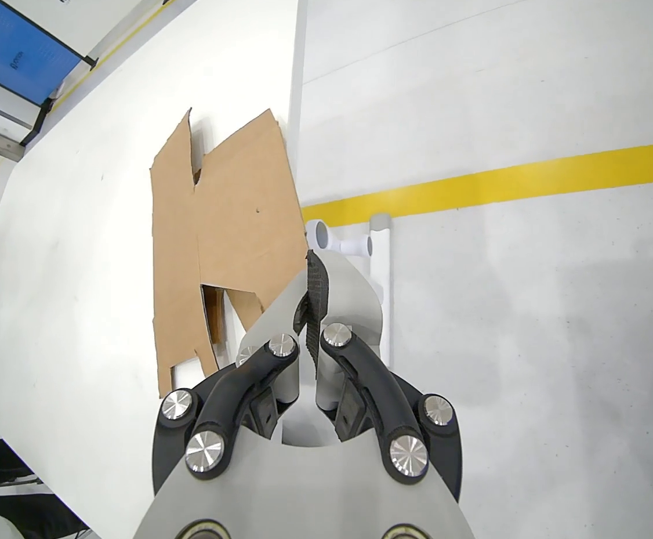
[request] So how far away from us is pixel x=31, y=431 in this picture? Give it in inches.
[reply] 11.5 inches or so.
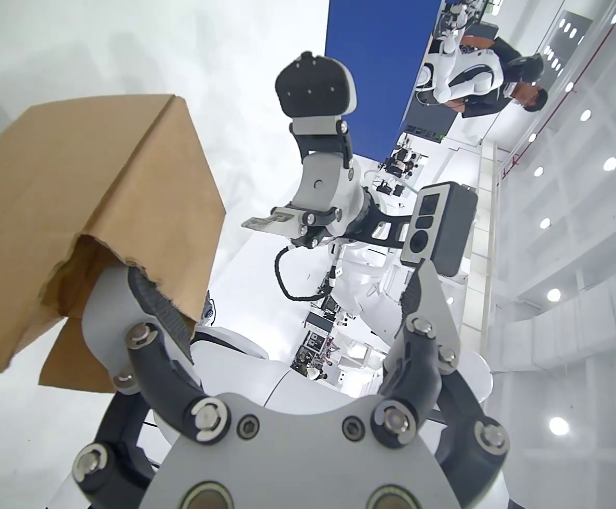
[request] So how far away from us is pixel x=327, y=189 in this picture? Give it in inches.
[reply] 8.3 inches or so.
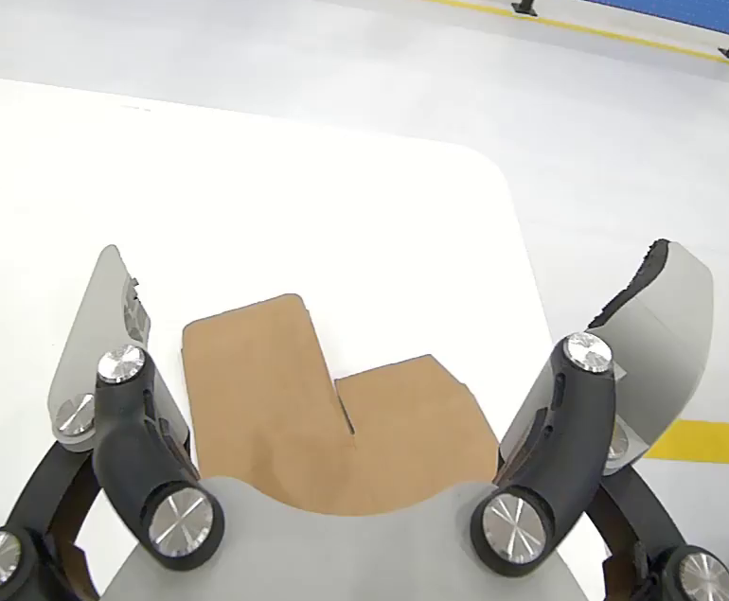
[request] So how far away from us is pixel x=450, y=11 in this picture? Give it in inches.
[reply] 93.6 inches or so.
